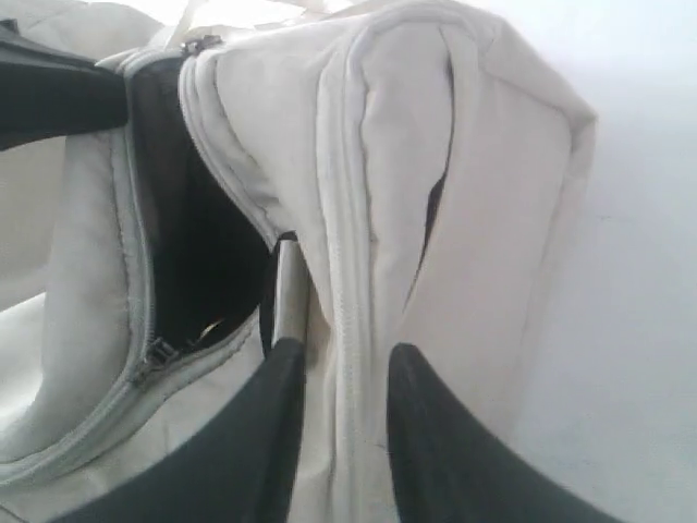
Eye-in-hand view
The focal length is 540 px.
The depth of pixel column 618, row 312 exceeds that of pixel column 150, row 491 by 25 cm.
Relative to the camera, pixel column 676, row 73 sits at a depth of 35 cm.
The distance between the camera and pixel column 563, row 450 comes out to 29 cm.
In the depth comparison of pixel column 150, row 17 and pixel column 647, row 458, the closer one is pixel column 647, row 458.
Along the camera's viewing axis, pixel column 274, row 493 is 8 cm out.
